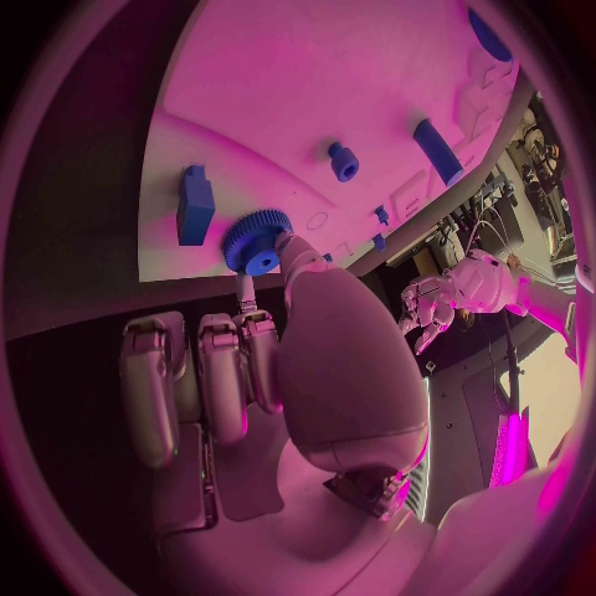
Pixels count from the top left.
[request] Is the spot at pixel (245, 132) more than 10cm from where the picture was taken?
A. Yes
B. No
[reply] B
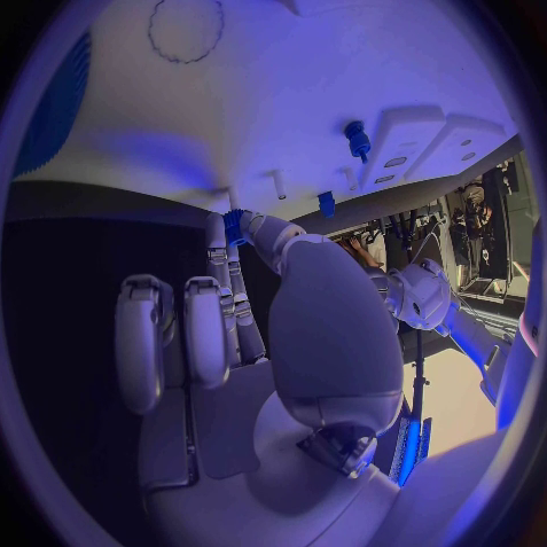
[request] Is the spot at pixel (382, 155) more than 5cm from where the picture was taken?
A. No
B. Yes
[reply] B
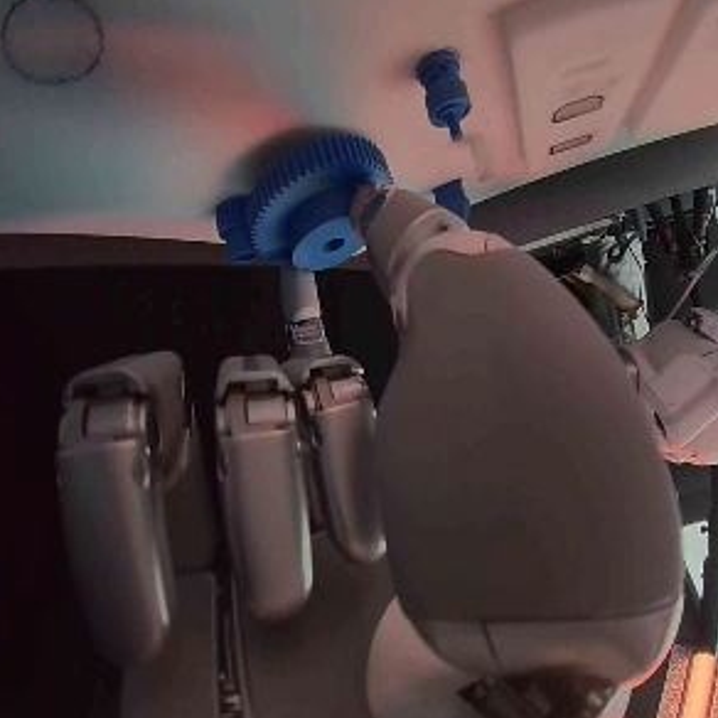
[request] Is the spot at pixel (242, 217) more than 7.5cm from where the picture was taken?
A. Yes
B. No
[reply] A
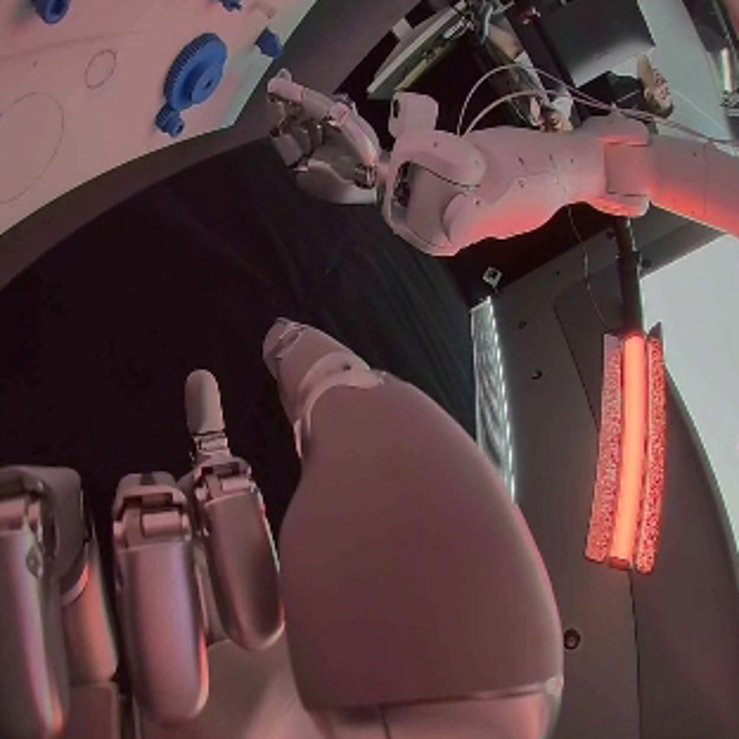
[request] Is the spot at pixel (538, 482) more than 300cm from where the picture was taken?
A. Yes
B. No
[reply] B
